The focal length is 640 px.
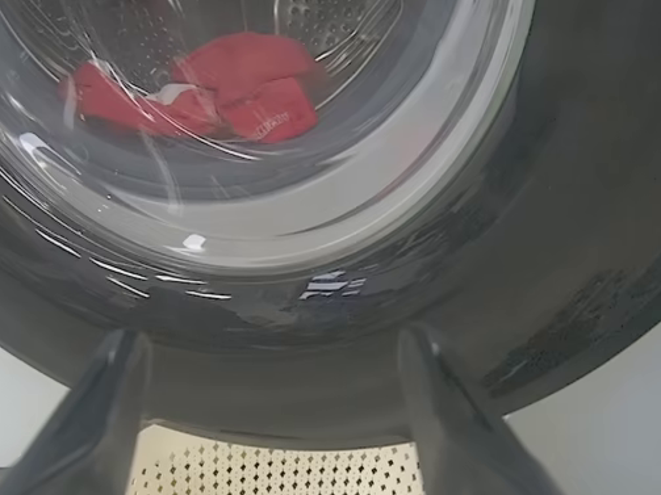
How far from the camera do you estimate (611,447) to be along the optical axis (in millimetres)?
731

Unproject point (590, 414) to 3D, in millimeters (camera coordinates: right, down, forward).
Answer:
(304, 198, 769)

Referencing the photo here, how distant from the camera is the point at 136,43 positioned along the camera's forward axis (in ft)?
1.490

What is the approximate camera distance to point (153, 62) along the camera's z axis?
46.3cm

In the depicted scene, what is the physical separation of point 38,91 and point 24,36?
0.117 feet

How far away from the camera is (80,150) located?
0.433m

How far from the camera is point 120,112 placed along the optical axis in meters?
0.453

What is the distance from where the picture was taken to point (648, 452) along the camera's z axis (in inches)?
28.82

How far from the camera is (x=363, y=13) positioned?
0.441m

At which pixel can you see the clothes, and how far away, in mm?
(209,83), 480 mm

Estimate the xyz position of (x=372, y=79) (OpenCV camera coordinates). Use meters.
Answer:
(0.028, -0.112, 0.447)

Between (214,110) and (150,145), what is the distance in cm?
5.8

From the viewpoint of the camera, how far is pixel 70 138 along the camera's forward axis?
1.417ft
